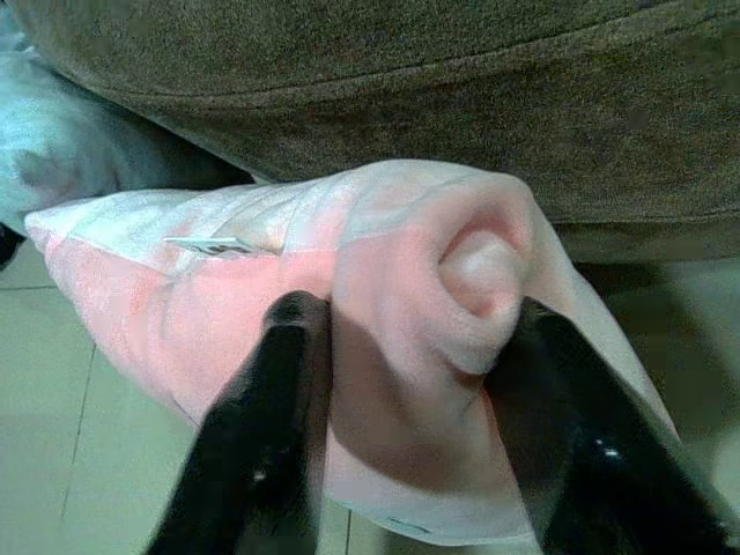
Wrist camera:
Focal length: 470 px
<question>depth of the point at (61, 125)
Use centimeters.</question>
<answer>24.4</answer>
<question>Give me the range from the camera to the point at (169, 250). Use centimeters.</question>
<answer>19.0</answer>
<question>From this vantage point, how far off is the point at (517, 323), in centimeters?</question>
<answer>7.9</answer>
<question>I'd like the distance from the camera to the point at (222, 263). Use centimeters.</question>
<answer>14.4</answer>
